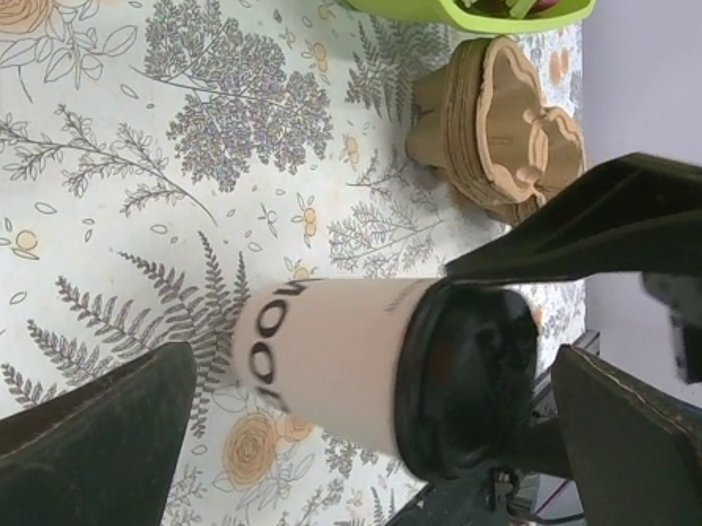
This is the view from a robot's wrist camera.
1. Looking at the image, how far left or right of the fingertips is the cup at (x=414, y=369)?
0.014 m to the right
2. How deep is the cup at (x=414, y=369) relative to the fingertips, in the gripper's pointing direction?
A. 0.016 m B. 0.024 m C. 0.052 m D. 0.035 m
D.
